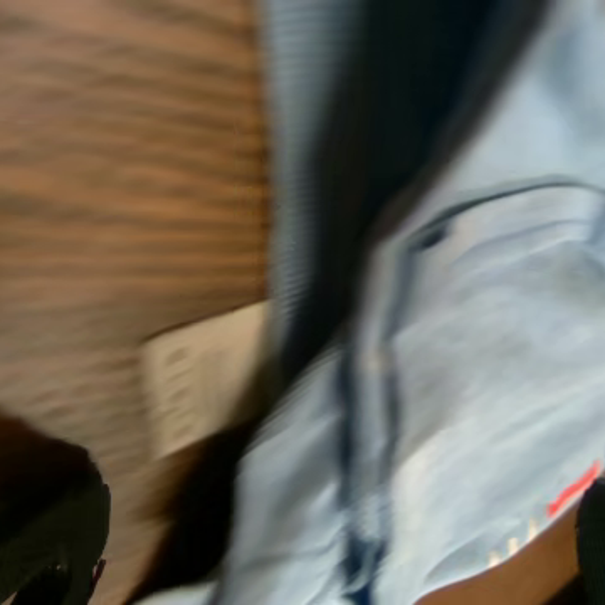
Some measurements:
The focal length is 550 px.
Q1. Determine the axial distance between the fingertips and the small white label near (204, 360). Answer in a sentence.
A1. Ignoring sideways offset, the small white label near (204, 360) is ahead of the fingertips along the tool axis by 0.013 m.

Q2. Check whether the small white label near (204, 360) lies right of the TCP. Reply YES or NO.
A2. NO.

